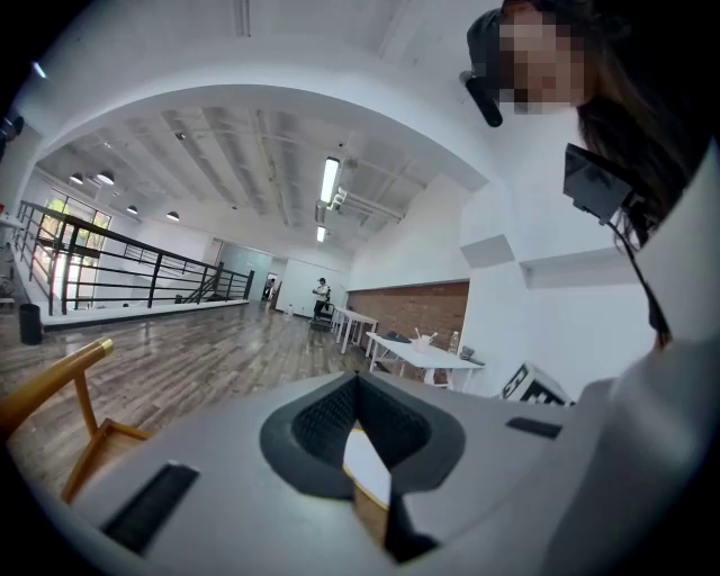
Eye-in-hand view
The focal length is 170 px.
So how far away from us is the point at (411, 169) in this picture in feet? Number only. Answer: 7.3
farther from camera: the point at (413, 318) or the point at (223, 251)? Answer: point at (223, 251)
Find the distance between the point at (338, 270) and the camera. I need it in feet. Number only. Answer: 19.3
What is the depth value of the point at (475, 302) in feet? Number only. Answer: 3.9
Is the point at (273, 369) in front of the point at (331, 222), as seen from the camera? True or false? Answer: true
